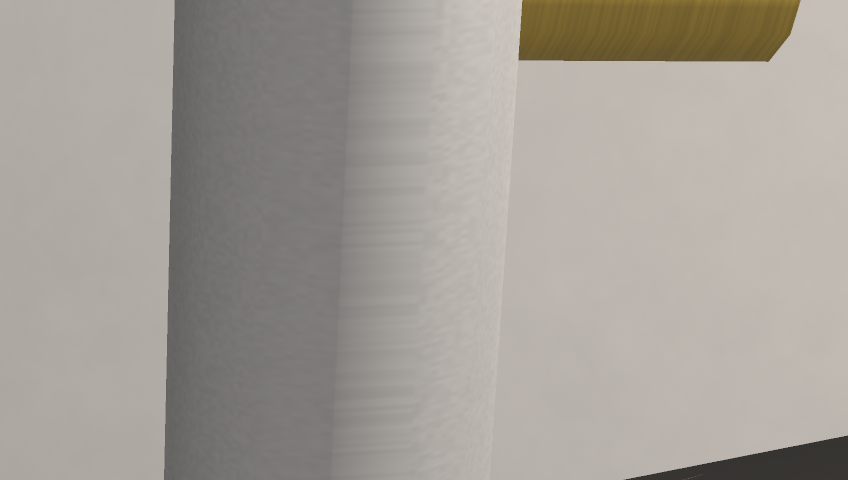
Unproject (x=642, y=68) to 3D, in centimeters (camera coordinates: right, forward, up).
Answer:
(21.0, 251.6, 16.5)

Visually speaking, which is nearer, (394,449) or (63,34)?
(394,449)

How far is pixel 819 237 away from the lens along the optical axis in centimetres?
250.2

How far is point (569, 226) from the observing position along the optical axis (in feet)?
8.37

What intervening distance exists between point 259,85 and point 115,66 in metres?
2.21

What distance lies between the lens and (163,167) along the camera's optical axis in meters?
2.63

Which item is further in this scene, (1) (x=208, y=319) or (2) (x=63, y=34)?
(2) (x=63, y=34)

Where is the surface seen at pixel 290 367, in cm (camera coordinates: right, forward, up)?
(-2.3, 45.6, -2.2)

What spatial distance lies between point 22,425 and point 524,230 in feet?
1.85

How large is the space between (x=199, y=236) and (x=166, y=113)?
2175 millimetres

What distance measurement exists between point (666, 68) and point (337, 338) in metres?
2.08

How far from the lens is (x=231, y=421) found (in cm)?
46.5

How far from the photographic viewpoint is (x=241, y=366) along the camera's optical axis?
0.46 meters

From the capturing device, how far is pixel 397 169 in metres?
0.45

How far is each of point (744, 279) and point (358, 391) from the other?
2089mm

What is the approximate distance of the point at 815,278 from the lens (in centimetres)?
250.8

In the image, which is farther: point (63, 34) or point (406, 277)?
point (63, 34)

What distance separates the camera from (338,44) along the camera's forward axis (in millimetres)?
436

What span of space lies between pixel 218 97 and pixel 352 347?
0.161ft

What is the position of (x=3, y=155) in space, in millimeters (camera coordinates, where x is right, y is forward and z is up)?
(-427, 2660, 86)

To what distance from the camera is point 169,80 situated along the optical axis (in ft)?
8.58
